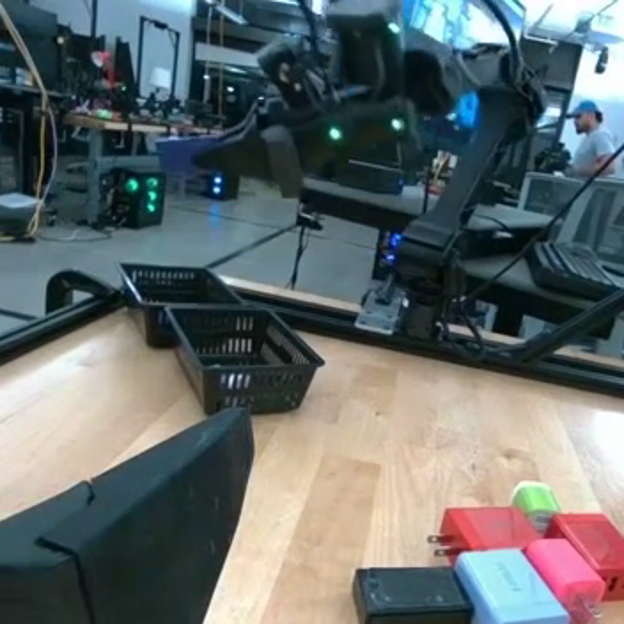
How much lateral travel brings the tool tip in line with the blue block at pixel (520, 612), in centimeters? Reply in plain English. Centering the tool tip on the blue block at pixel (520, 612) calls for a sideways translation of 5.6 centimeters to the right.
What is the depth gap between the gripper fingertips and the blue block at pixel (520, 612), along the approach direction only, in centimeters? Reply in plain English. Only counting the approach direction, the blue block at pixel (520, 612) is forward of the fingertip plane by 14.7 centimeters.
